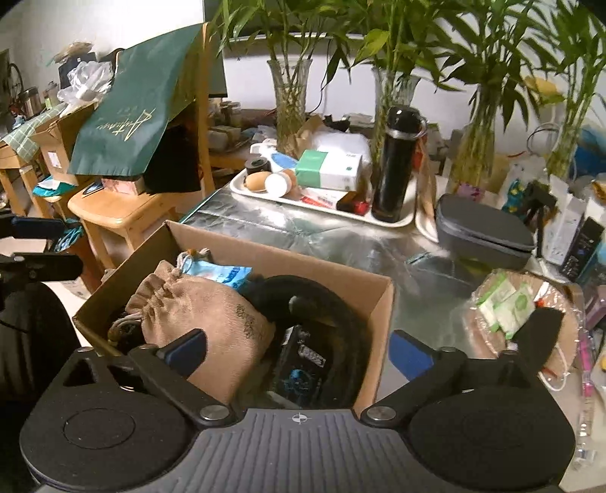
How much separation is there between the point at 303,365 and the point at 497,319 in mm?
327

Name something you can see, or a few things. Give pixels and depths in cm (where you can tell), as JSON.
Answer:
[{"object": "foil-covered table", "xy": [341, 242], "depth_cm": 53.2}, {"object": "tan pouch", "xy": [204, 314], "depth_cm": 23.7}, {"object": "dark packet", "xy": [299, 364], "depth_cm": 24.8}, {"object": "black ring cushion", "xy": [333, 307]}]

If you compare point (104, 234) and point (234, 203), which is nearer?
point (234, 203)

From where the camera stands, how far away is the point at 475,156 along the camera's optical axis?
0.535 meters

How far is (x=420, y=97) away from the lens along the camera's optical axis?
2.948 feet

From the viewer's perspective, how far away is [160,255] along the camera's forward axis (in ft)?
0.992

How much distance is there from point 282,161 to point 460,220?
438 millimetres

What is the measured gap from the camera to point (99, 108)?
28.88 inches

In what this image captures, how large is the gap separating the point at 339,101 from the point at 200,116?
60.7cm

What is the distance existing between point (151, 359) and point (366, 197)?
591 mm

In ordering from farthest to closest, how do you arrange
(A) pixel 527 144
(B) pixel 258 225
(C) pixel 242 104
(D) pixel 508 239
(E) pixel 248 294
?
1. (C) pixel 242 104
2. (A) pixel 527 144
3. (B) pixel 258 225
4. (D) pixel 508 239
5. (E) pixel 248 294

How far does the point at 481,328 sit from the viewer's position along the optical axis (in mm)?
373

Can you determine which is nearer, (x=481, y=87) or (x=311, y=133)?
(x=481, y=87)

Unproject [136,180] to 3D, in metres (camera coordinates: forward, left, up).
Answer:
(0.697, 0.472, 0.239)

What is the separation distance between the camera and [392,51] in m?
0.428

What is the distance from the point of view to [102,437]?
39 millimetres

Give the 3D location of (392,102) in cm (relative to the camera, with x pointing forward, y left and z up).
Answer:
(52.1, -20.0, 34.7)

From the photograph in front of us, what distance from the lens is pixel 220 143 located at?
102.0 cm
